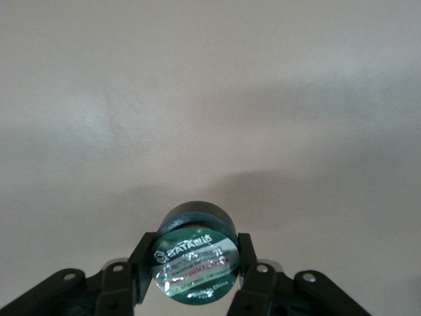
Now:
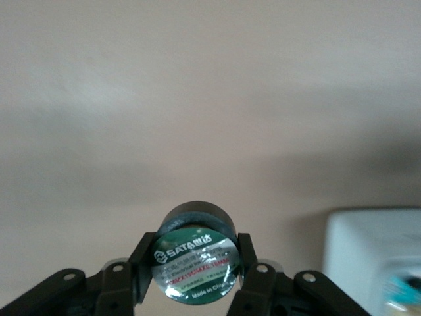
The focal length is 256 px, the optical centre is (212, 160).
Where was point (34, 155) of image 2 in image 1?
[85, 223]
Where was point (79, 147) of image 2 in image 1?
[147, 206]
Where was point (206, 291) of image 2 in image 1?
moved
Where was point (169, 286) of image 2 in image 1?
moved
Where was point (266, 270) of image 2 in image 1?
on the gripper
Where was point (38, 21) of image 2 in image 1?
[88, 41]
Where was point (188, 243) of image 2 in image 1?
moved
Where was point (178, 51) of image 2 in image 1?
[285, 63]
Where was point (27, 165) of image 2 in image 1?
[75, 237]
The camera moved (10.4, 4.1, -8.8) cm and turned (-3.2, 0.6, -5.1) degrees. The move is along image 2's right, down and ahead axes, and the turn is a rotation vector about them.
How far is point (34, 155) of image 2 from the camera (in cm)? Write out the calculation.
Match in image 1: (85, 223)
Lens distortion: small
With the camera's turn undone = (85, 223) rotated by (3.2, -0.6, 5.1) degrees = (79, 197)
Disparity in x = 79 − 34 = 45 px
Pixels from centre = 79 − 212 = -133 px
Depth = (focal length × move right − pixels from centre × move ahead) / disparity = (256 × 10.4 − (-133) × (-8.8)) / 45 = (2662.4 − 1170.4) / 45 = 1492 / 45 = 33.2 cm
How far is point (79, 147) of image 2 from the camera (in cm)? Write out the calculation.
Match in image 1: (147, 206)
Lens distortion: small
With the camera's turn undone = (147, 206) rotated by (3.2, -0.6, 5.1) degrees = (141, 185)
Disparity in x = 141 − 79 = 62 px
Pixels from centre = 141 − 212 = -71 px
Depth = (focal length × move right − pixels from centre × move ahead) / disparity = (256 × 10.4 − (-71) × (-8.8)) / 62 = (2662.4 − 624.8) / 62 = 2037.6 / 62 = 32.9 cm
